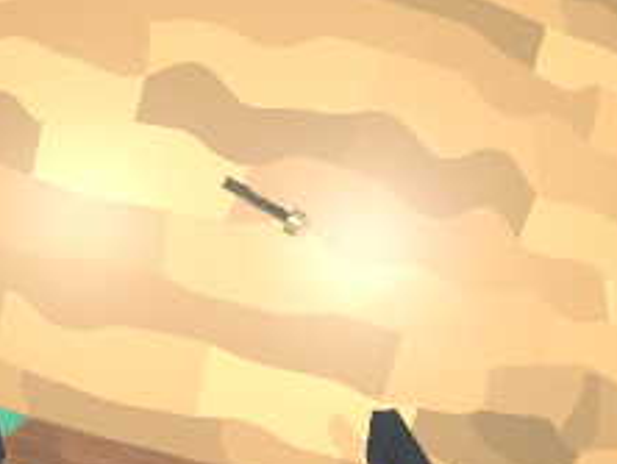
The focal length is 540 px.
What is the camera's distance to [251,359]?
378mm

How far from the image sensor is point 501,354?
40.7cm

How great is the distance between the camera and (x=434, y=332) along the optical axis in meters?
0.400

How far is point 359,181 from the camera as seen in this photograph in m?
0.400

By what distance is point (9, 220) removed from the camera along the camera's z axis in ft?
1.182

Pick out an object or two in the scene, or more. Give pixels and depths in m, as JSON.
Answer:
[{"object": "bolt", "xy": [268, 206], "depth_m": 0.375}]

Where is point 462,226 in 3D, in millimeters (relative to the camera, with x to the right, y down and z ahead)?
(120, -7, 409)

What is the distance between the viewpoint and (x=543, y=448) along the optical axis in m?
0.408

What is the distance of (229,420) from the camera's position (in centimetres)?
37.2

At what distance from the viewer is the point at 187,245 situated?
37.8cm
